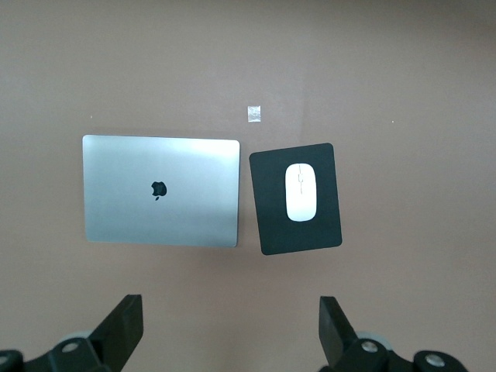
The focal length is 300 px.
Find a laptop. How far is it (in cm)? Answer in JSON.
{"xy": [157, 190], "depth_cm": 58.3}
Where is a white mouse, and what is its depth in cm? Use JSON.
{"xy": [300, 174], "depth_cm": 58.4}
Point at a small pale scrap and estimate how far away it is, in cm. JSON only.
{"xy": [253, 110], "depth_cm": 57.3}
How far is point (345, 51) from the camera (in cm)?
55.7
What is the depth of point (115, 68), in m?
0.57
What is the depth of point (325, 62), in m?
0.56
